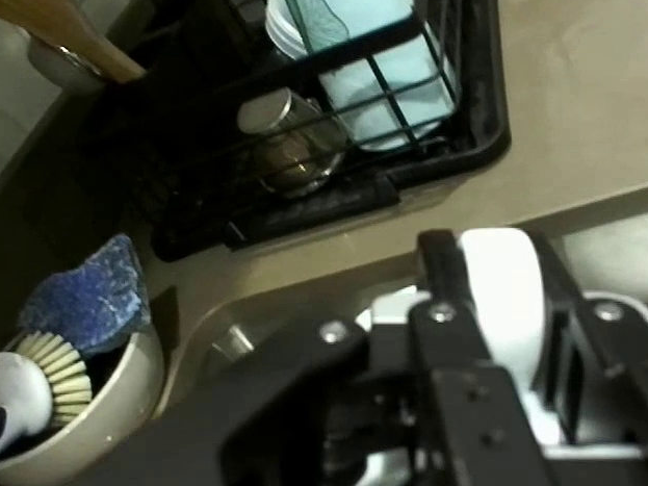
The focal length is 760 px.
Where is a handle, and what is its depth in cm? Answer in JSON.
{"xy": [510, 305], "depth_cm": 14.3}
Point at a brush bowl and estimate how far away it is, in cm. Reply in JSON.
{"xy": [95, 418], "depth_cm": 42.9}
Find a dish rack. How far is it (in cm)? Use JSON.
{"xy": [494, 98], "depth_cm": 54.1}
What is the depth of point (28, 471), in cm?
42.5
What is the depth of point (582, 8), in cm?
59.1
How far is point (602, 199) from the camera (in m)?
0.428
